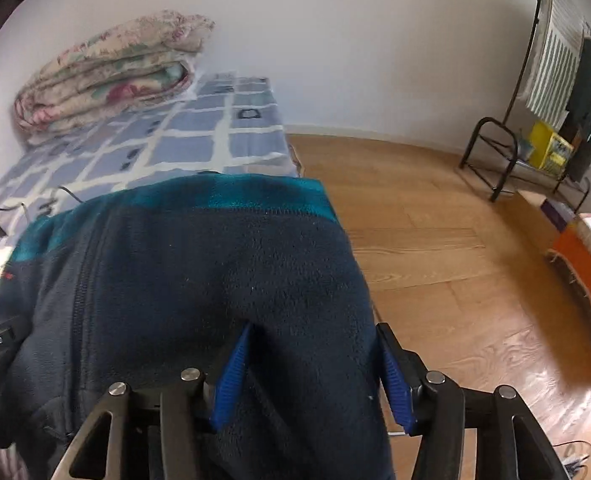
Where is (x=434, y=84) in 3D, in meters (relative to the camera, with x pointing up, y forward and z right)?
(0.825, 1.021, 0.712)

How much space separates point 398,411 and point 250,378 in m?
0.06

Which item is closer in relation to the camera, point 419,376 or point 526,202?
point 419,376

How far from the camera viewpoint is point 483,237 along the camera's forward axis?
724 mm

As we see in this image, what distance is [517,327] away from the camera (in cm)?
48.1

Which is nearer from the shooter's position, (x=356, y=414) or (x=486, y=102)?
(x=356, y=414)

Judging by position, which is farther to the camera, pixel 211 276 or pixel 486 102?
pixel 486 102

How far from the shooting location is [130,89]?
0.53 metres

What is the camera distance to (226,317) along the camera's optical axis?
0.354 feet

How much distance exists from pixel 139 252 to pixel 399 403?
0.14m

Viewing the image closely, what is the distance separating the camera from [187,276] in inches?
4.75

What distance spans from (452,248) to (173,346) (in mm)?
772

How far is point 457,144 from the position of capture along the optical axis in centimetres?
125.9

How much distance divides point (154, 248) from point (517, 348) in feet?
2.53

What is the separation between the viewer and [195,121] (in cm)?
50.0

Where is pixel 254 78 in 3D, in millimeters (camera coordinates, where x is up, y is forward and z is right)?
(658, 894, -175)

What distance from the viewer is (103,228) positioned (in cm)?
13.3
